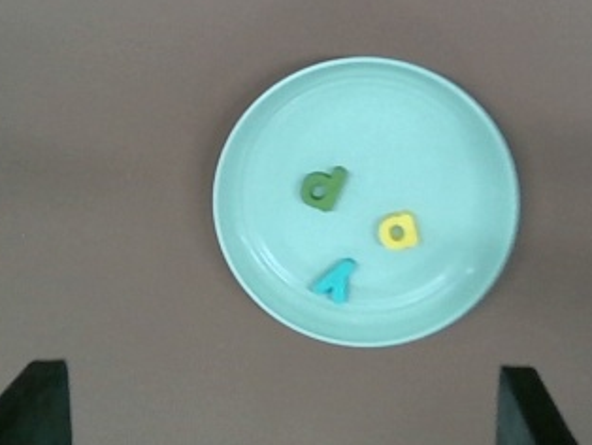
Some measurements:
| the plate at pixel column 419, row 149 span across (inches) | 7.8 |
| range to the plate at pixel column 419, row 149 (inches) | 19.2 |
